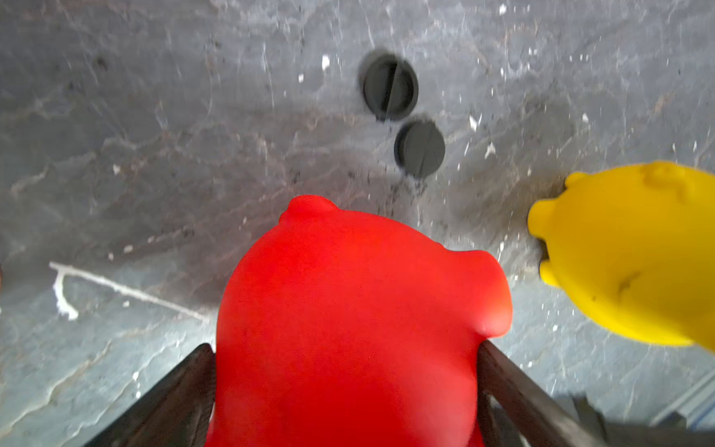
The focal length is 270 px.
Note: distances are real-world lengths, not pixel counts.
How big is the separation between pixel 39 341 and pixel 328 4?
0.20 meters

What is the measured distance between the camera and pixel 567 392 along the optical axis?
0.30 meters

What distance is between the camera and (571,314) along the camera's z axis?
0.28 m

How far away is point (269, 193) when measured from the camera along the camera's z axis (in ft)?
0.47

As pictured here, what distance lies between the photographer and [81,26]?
102mm

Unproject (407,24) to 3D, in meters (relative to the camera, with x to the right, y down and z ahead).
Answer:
(0.030, -0.112, 0.160)

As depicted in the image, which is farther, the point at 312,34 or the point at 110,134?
the point at 312,34

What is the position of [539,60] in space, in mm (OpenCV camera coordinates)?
(137, -115, 208)

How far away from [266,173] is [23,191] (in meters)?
0.10

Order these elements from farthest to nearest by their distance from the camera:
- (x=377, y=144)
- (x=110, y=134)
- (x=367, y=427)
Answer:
1. (x=377, y=144)
2. (x=110, y=134)
3. (x=367, y=427)

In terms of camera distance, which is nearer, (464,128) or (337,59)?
(337,59)

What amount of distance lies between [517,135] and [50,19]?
269 millimetres

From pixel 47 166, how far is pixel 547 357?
37.6 centimetres

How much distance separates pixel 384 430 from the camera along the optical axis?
0.07 meters

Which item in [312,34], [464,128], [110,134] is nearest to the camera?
[110,134]

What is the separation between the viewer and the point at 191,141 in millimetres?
125

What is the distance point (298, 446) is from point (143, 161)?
4.89 inches

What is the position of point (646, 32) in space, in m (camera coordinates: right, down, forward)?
(0.263, -0.164, 0.256)

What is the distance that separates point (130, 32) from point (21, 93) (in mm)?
47

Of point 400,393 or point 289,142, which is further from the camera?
point 289,142

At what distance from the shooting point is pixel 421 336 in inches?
2.93

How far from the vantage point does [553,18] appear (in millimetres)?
207

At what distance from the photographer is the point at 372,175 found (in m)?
0.17
